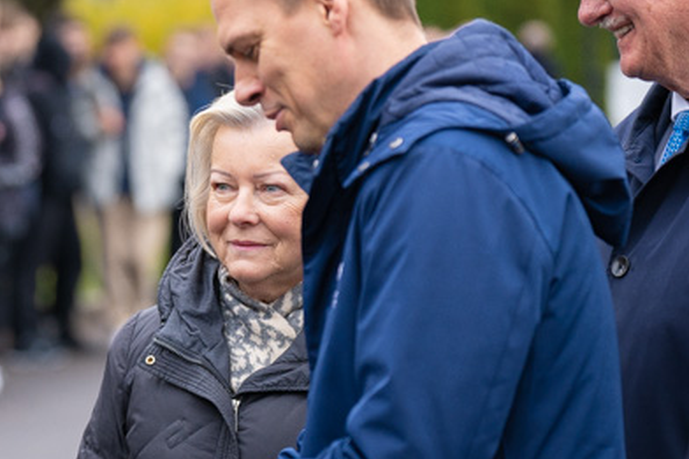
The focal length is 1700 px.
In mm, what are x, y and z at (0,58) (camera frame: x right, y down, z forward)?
(-2654, -1321, 13056)

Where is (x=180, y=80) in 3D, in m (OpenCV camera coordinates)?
(-1.71, -1.56, 17.72)

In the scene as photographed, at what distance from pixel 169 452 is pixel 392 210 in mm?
1087

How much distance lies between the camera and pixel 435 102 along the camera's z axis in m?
2.70

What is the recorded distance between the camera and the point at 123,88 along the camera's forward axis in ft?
51.1

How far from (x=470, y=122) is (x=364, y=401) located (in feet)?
1.51

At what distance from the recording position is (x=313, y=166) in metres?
2.94

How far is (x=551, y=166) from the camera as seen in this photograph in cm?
274

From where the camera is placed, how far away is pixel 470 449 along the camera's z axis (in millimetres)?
2524

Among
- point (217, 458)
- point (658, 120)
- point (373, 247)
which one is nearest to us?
point (373, 247)

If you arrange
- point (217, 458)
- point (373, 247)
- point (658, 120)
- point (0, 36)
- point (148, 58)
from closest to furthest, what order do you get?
point (373, 247) < point (217, 458) < point (658, 120) < point (0, 36) < point (148, 58)

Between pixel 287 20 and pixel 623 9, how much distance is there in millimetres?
1346

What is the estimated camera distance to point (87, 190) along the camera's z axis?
14.1 metres

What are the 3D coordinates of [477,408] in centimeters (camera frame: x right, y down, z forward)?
(19, 26, 252)

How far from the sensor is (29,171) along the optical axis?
12.6 meters

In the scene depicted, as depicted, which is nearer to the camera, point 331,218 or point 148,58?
point 331,218

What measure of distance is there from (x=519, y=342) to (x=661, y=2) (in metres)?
1.64

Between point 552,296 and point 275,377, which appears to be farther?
point 275,377

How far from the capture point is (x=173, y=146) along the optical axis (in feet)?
48.7

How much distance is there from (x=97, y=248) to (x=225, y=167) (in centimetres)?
1319

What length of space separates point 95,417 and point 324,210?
1088mm

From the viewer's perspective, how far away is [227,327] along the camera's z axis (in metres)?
3.68
